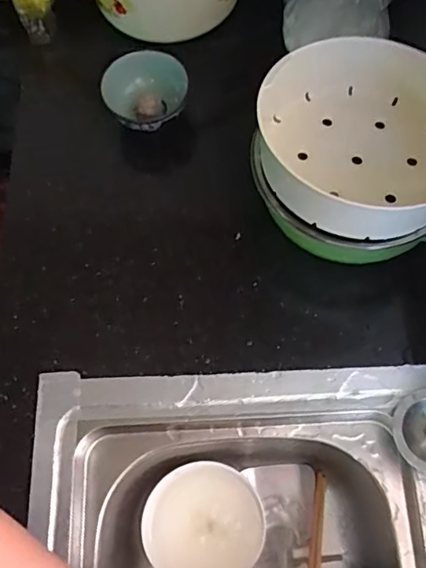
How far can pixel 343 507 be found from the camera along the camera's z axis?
0.666 metres

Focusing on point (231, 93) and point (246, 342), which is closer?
point (246, 342)

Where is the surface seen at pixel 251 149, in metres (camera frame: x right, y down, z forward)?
(0.044, -0.149, 0.600)

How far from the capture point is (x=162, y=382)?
0.586 metres

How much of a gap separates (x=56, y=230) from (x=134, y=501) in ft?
1.110

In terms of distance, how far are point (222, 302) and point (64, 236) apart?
0.701ft

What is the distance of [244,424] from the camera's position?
57.1cm

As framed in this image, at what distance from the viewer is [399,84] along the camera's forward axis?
24.14 inches

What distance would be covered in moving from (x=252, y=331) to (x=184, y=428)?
13.2cm

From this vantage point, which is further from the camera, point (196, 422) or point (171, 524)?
point (171, 524)

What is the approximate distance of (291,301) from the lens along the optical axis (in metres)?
0.614

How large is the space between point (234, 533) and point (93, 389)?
0.811 feet

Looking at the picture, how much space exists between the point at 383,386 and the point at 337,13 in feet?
1.487

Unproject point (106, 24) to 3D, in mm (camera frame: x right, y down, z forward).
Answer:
(-144, -352, 753)

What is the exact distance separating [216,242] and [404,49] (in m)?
0.298

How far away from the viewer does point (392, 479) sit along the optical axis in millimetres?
540

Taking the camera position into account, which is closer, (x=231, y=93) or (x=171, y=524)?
(x=171, y=524)

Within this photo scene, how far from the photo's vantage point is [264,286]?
62.4 centimetres

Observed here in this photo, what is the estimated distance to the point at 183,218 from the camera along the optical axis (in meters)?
0.654

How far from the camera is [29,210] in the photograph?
2.228 feet

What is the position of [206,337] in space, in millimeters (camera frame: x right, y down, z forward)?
(-7, 61, 601)

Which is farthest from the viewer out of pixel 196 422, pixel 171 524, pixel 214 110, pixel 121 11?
pixel 214 110

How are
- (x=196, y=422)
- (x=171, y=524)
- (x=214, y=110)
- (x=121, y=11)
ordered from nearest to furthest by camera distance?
(x=196, y=422)
(x=171, y=524)
(x=121, y=11)
(x=214, y=110)
